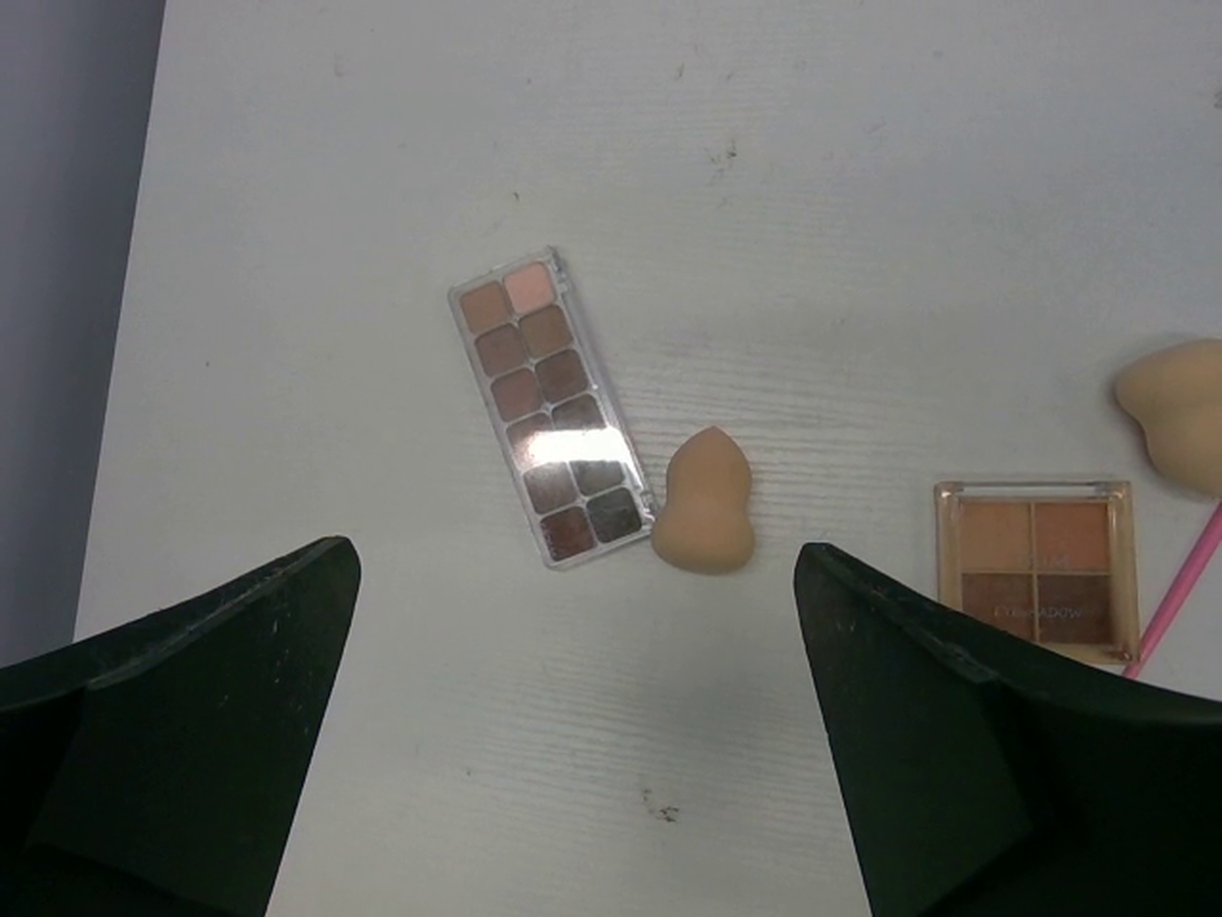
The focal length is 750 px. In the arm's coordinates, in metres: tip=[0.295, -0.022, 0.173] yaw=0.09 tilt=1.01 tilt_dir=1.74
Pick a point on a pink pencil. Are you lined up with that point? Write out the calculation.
Pink pencil: pixel (1175, 593)
Going straight down, the gripper lands at: (644, 561)
Gap right in the picture ~ 0.196 m
Gap up in the picture ~ -0.012 m
Picture right, in the arm's axes = (cos(yaw), sin(yaw)) = (cos(0.09), sin(0.09)) = (0.996, 0.090)
Picture up, in the arm's axes = (-sin(yaw), cos(yaw)) = (-0.090, 0.996)
Move = gap right * picture right + gap up * picture up = 0.196 * (0.996, 0.090) + (-0.012) * (-0.090, 0.996) = (0.196, 0.006) m
Goal = tip + move = (0.295, -0.022) + (0.196, 0.006) = (0.491, -0.016) m
Distance to move = sqrt(0.196**2 + 0.006**2) = 0.196 m
Lined up (within 0.02 m)? 0.196 >= 0.02, so no
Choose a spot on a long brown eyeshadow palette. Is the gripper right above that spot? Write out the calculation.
Long brown eyeshadow palette: pixel (550, 430)
Going straight down, the gripper lands at: (644, 561)
Gap right in the picture ~ -0.039 m
Gap up in the picture ~ 0.055 m
Picture right, in the arm's axes = (cos(yaw), sin(yaw)) = (cos(0.09), sin(0.09)) = (0.996, 0.090)
Picture up, in the arm's axes = (-sin(yaw), cos(yaw)) = (-0.090, 0.996)
Move = gap right * picture right + gap up * picture up = -0.039 * (0.996, 0.090) + 0.055 * (-0.090, 0.996) = (-0.044, 0.051) m
Goal = tip + move = (0.295, -0.022) + (-0.044, 0.051) = (0.251, 0.029) m
Distance to move = sqrt((-0.044)**2 + 0.051**2) = 0.067 m
Lined up (within 0.02 m)? 0.067 >= 0.02, so no
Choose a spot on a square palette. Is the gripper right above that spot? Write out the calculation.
Square palette: pixel (1033, 564)
Going straight down, the gripper lands at: (644, 561)
Gap right in the picture ~ 0.146 m
Gap up in the picture ~ -0.001 m
Picture right, in the arm's axes = (cos(yaw), sin(yaw)) = (cos(0.09), sin(0.09)) = (0.996, 0.090)
Picture up, in the arm's axes = (-sin(yaw), cos(yaw)) = (-0.090, 0.996)
Move = gap right * picture right + gap up * picture up = 0.146 * (0.996, 0.090) + (-0.001) * (-0.090, 0.996) = (0.146, 0.012) m
Goal = tip + move = (0.295, -0.022) + (0.146, 0.012) = (0.441, -0.010) m
Distance to move = sqrt(0.146**2 + 0.012**2) = 0.146 m
Lined up (within 0.02 m)? 0.146 >= 0.02, so no
